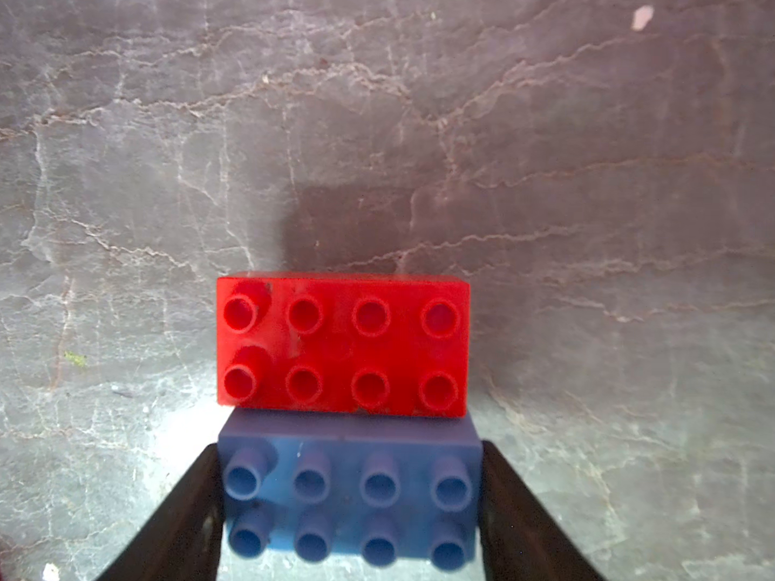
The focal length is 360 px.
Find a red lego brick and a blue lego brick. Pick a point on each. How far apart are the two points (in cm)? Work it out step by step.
Red lego brick: pixel (327, 342), depth ≈ 8.9 cm
Blue lego brick: pixel (334, 482), depth ≈ 8.6 cm
Difference in the image plane ≈ 3.0 cm
Depth difference = 8.9 − 8.6 = 0.3 cm
Distance = √(difference in the image plane² + depth difference²) = √(3.0² + 0.3²) = 3.0 cm
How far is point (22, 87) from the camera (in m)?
0.132
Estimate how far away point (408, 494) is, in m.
0.084
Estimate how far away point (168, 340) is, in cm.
13.4
